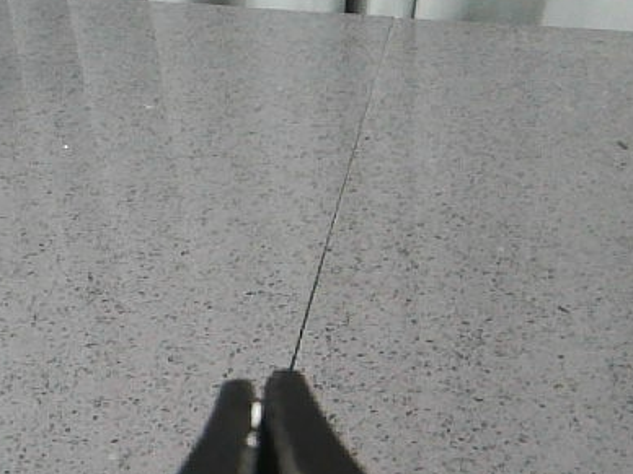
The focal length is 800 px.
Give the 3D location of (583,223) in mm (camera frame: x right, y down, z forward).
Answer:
(150, -8, 468)

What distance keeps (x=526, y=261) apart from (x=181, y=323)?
18.6 centimetres

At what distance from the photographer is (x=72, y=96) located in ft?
1.916

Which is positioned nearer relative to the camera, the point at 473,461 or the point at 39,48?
the point at 473,461

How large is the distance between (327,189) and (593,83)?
0.241 metres

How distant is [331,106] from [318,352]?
24.4cm

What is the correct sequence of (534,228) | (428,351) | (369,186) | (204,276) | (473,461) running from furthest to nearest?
(369,186) > (534,228) > (204,276) > (428,351) > (473,461)

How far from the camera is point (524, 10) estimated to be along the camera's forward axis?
713mm

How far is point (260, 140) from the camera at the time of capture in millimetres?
538

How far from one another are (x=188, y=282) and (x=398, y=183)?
15.3 centimetres

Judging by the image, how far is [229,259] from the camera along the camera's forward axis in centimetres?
43.7

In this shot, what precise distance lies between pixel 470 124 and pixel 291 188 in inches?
5.68

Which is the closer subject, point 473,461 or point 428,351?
point 473,461

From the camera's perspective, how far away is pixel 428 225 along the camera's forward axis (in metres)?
0.465

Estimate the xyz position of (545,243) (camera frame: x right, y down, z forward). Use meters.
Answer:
(0.125, 0.003, 0.454)

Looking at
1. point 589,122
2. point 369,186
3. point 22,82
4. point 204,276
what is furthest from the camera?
point 22,82

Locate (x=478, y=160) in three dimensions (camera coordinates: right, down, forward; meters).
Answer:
(0.103, -0.049, 0.521)

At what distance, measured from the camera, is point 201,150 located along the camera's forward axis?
1.725 ft

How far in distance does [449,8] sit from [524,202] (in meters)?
0.279

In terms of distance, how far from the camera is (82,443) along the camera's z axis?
336 millimetres

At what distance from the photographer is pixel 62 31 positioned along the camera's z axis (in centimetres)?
67.7

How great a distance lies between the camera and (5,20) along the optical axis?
694 millimetres

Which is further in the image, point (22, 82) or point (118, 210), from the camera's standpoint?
point (22, 82)
